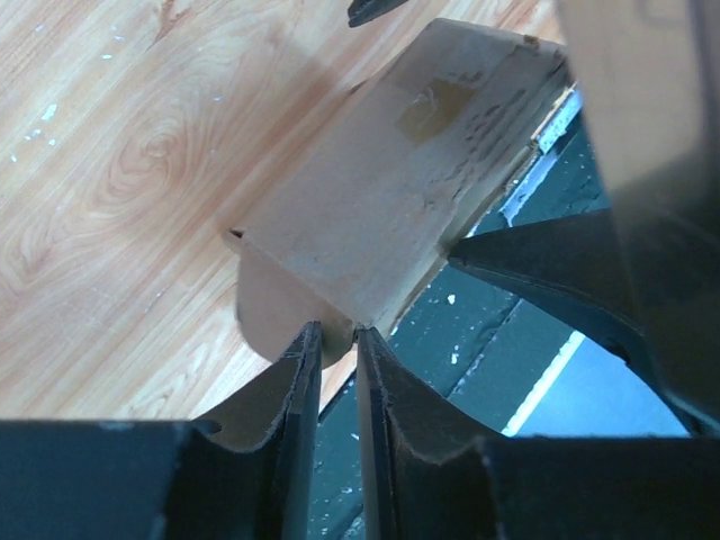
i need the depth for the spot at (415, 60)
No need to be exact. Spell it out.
seventeen centimetres
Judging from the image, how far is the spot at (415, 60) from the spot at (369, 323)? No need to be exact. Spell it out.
ten centimetres
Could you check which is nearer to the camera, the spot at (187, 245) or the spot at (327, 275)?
the spot at (327, 275)
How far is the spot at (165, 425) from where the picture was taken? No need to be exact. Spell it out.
three centimetres
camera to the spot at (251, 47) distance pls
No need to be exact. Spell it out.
twenty-five centimetres
